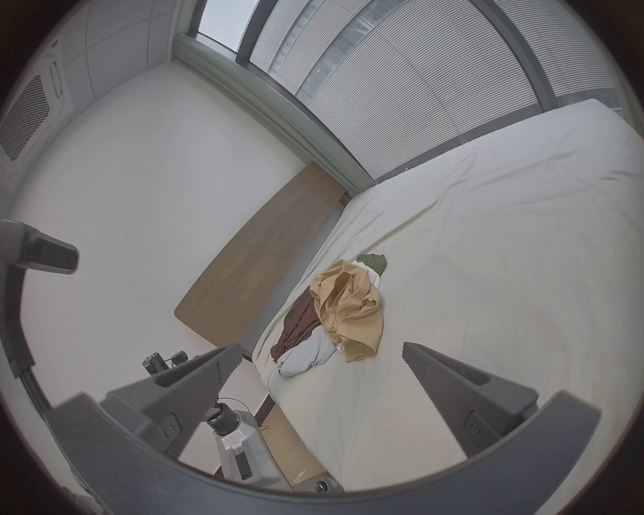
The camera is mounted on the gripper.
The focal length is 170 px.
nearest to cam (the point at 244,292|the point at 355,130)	point at 244,292
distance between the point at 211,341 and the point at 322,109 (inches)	68.9
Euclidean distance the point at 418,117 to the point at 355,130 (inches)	18.4
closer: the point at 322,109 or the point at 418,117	point at 418,117
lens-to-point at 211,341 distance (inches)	31.9
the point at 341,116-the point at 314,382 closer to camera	point at 314,382
